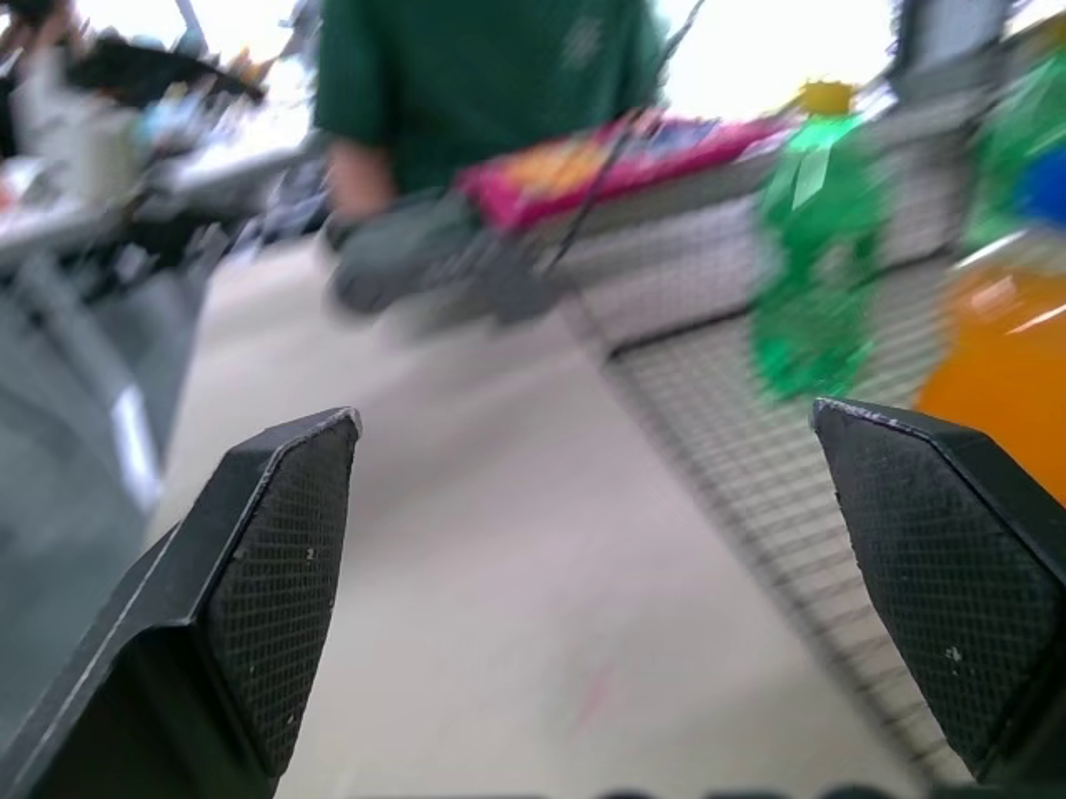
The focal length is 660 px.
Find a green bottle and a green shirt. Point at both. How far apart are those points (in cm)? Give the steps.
Green bottle: pixel (823, 208), depth ≈ 31.8 cm
Green shirt: pixel (397, 87), depth ≈ 81.2 cm
Gap in the image plane ≈ 42.1 cm
Depth gap = 81.2 - 31.8 = 49.4 cm
Total distance = √(gap in the image plane² + depth gap²) = √(42.1² + 49.4²) = 64.9 cm
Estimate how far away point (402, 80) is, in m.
0.80
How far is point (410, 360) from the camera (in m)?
0.48
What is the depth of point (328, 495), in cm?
8.7
